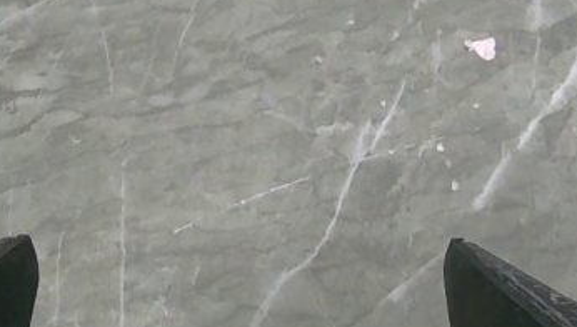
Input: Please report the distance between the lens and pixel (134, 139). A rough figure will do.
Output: 11 inches
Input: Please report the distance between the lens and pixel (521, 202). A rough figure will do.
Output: 10 inches
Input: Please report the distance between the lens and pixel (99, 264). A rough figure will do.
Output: 10 inches
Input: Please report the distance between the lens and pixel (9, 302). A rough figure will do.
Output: 5 inches
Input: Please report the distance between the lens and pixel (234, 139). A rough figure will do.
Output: 11 inches
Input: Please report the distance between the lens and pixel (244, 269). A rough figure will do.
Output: 10 inches
